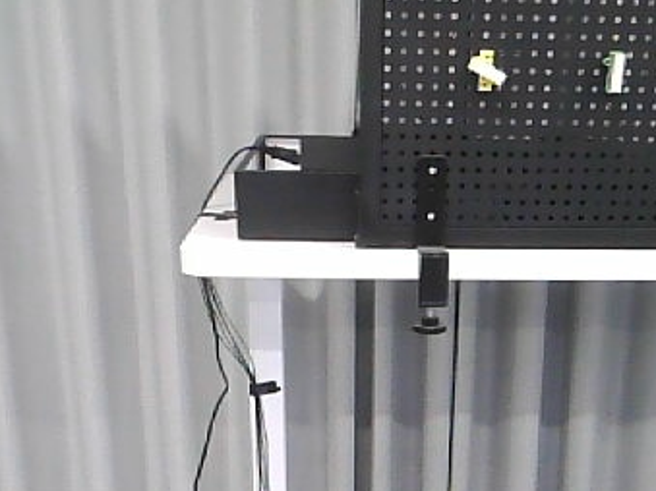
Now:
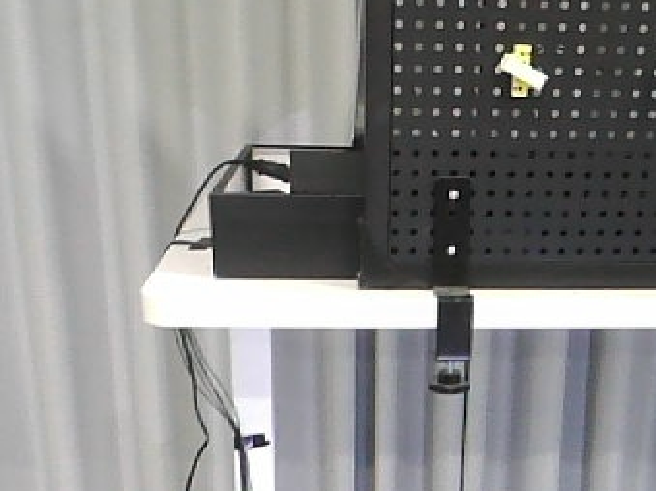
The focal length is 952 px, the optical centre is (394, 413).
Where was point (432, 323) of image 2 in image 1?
[415, 275]
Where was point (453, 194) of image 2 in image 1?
[432, 170]
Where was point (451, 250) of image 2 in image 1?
[431, 216]
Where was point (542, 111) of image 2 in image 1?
[504, 103]
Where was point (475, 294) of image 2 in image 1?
[450, 252]
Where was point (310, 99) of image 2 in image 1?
[315, 103]
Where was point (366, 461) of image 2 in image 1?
[365, 422]
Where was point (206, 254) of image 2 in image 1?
[230, 222]
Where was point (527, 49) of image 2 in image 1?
[490, 53]
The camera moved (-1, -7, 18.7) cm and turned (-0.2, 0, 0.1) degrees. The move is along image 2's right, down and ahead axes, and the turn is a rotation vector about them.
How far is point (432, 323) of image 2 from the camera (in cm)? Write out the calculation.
Same point in image 1: (415, 275)
Lens distortion: small
Corrected for the turn = (415, 275) rotated by (0.2, 0, -0.1) degrees = (415, 272)
Disparity in y = 272 - 323 = -51 px
Pixels from centre = 272 - 413 = -141 px
Depth = (focal length · move down - pixels from centre · move ahead) / disparity = (952 · (-7) - (-141) · 18.7) / (-51) = (-6664 - (-2636.7)) / (-51) = -4027.3 / (-51) = 79.0 cm
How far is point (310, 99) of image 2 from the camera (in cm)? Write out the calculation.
Same point in image 1: (315, 103)
Lens distortion: small
Corrected for the turn = (315, 103) rotated by (0.2, 0, -0.1) degrees = (314, 99)
Disparity in x = 314 - 310 = 4 px, too small to triangulate
Estimated depth ≈ 142.6 cm
